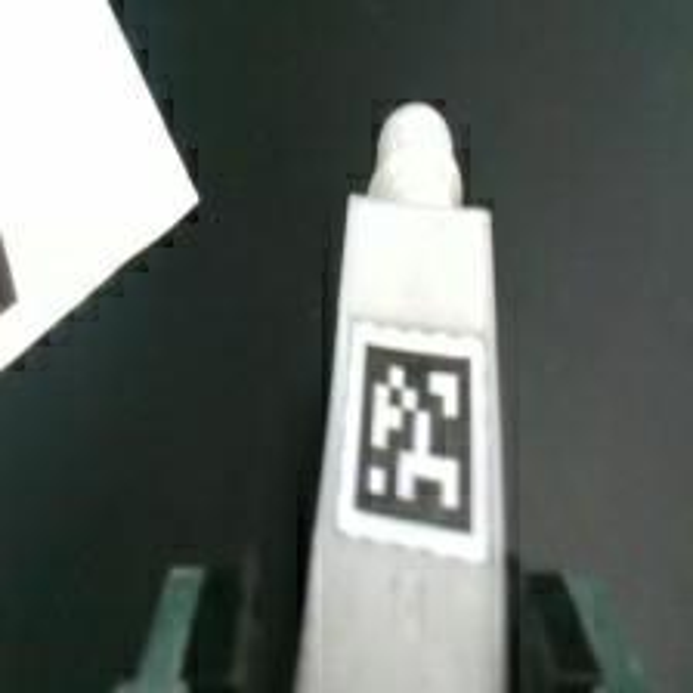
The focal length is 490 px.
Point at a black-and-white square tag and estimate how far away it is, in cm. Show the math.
Location: (413, 471)
Endpoints: (348, 436), (483, 447)
Span in pixels = √((483 − 348)² + (447 − 436)²) = 135 px
Actual span ≈ 2.4 cm
Depth = focal length × actual span / span in pixels = 490 × 2.4 / 135 = 8.7 cm
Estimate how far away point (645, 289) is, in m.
0.135
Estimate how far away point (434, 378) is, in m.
0.091
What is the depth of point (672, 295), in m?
0.134
